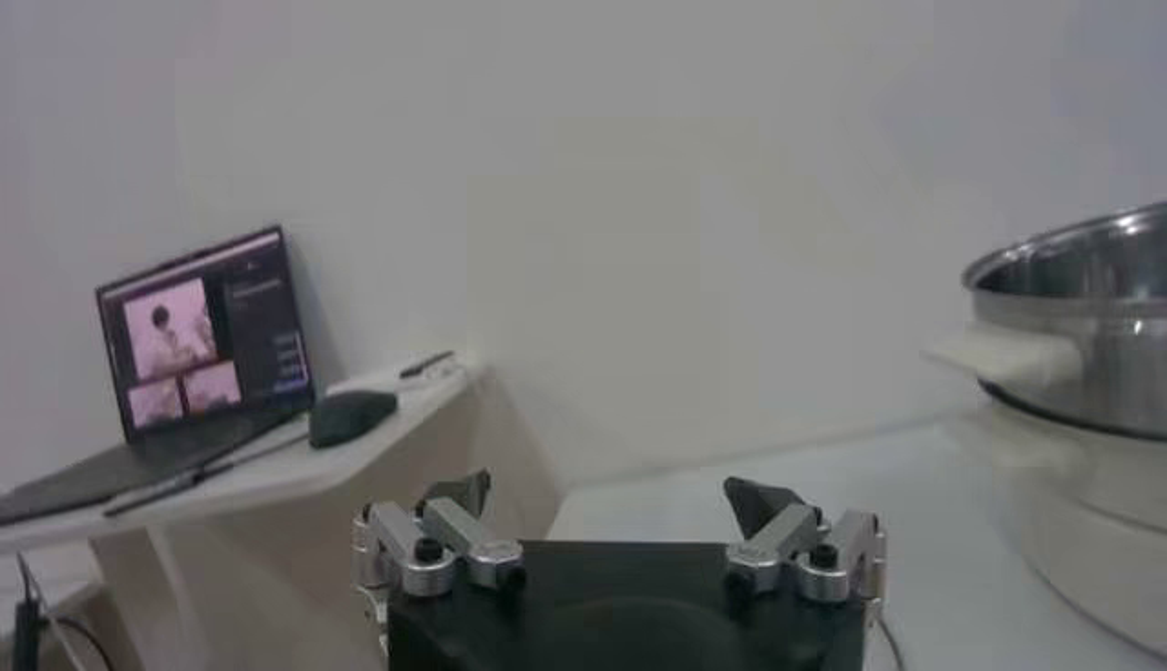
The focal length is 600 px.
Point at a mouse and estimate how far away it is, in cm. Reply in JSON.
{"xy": [351, 411], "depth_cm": 58.1}
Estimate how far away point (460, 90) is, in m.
0.757
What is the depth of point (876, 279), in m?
0.691
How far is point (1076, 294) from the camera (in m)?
0.472
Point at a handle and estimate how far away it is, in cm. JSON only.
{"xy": [1011, 358], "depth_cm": 33.3}
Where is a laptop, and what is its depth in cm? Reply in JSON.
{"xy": [201, 320], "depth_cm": 88.2}
